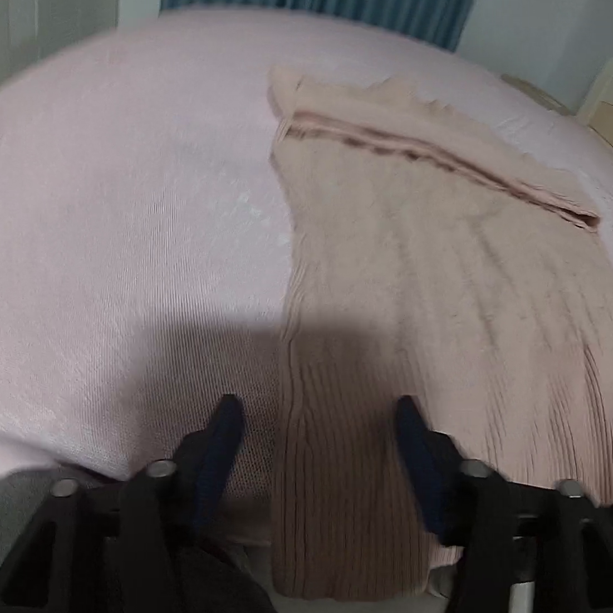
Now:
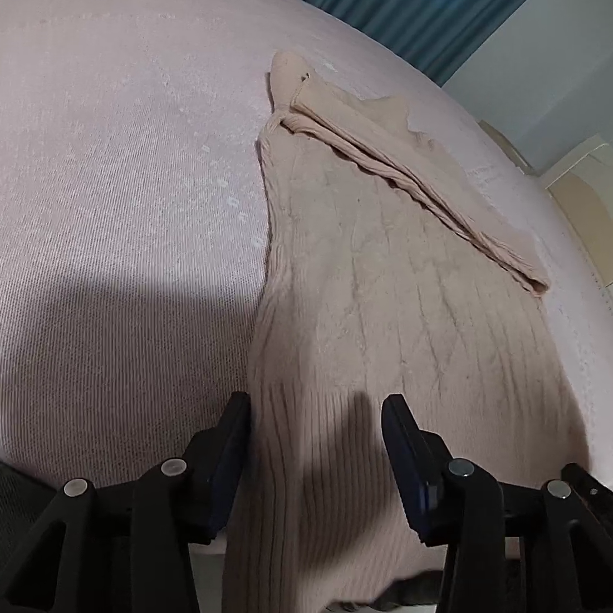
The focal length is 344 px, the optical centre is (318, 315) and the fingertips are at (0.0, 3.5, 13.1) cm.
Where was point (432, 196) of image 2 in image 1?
[457, 158]
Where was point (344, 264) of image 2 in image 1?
[371, 240]
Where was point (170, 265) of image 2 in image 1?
[206, 277]
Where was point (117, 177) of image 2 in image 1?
[148, 218]
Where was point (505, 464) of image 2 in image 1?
[578, 407]
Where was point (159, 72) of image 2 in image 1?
[166, 119]
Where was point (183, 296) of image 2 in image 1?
[221, 300]
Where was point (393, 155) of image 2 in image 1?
[407, 132]
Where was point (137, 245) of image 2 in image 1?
[175, 268]
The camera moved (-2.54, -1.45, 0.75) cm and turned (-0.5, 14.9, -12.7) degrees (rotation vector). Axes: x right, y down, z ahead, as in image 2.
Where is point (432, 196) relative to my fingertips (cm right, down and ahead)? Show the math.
In image 1: (457, 158)
Lens distortion: too large to triangulate
Depth by eye ~ 28.7 cm
Right of the camera ~ 10.4 cm
Down from the camera ~ -10.8 cm
Offset = (right, down, depth) - fingertips = (10.4, -10.8, 28.7) - (0.0, 3.5, 13.1) = (10.4, -14.3, 15.6) cm
Would closing now pinch that exact spot? no
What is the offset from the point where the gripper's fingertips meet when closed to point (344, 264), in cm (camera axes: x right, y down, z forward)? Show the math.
In image 1: (371, 240)
Lens distortion: small
With the camera's turn undone = (371, 240) rotated by (0.5, -14.9, 12.7) degrees = (297, 241)
Parallax in x = 297 - 344 = -47 px
Pixels from centre = 297 - 318 = -21 px
Depth = (focal length * move right - pixels from centre * move ahead) / parallax = (344 * (-2.54) - (-21) * 0.75) / (-47) = (-873.76 - (-15.75)) / (-47) = -858.01 / (-47) = 18.3 cm
Right of the camera = (x - centre x) * depth / focal length = (344 - 318) * 18.3 / 344 = 1.4 cm
Down from the camera = (y - centre y) * depth / focal length = (264 - 315) * 18.3 / 344 = -2.7 cm
Offset = (right, down, depth) - fingertips = (1.4, -2.7, 18.3) - (0.0, 3.5, 13.1) = (1.4, -6.2, 5.2) cm
Would closing now pinch that exact spot? no
